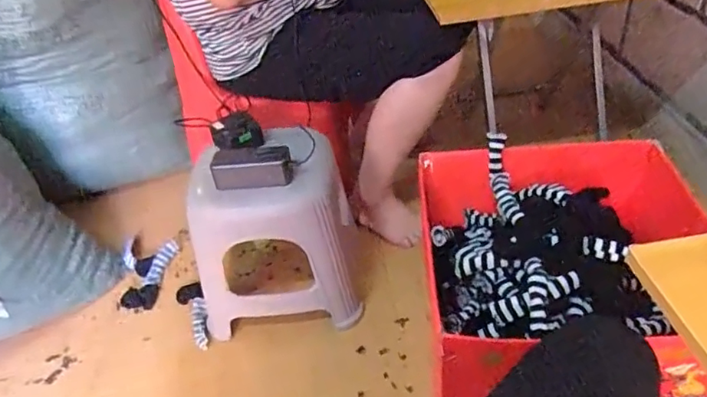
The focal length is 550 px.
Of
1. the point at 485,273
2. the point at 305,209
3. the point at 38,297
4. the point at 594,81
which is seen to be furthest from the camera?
the point at 594,81

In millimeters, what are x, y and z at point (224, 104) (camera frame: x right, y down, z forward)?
(-293, -213, 1238)

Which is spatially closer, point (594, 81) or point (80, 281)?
point (80, 281)

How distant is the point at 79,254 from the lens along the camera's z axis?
1182 millimetres

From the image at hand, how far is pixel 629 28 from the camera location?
1562mm

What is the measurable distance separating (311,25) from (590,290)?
0.758 meters

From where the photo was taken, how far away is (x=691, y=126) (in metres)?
1.357

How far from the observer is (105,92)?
1440 millimetres

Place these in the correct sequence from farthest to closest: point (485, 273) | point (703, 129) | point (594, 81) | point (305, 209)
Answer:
point (594, 81)
point (703, 129)
point (305, 209)
point (485, 273)

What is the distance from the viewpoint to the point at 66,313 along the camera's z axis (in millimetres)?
1176

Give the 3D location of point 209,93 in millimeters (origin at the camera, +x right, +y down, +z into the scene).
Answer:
(-330, -242, 1254)

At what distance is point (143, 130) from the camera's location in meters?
1.523

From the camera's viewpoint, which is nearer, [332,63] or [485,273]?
[485,273]

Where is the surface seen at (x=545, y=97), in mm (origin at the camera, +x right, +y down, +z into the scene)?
(532, -279, 1510)

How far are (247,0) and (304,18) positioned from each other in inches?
4.74

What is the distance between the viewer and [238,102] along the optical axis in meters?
1.219

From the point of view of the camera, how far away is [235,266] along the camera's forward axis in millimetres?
1248

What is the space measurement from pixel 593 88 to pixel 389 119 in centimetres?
63.0

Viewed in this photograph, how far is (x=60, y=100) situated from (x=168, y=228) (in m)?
0.445

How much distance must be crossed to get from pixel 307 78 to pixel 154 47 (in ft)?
1.553

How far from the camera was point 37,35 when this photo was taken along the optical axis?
52.71 inches

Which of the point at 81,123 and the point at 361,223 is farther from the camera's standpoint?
the point at 81,123

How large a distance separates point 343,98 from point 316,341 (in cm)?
53.2
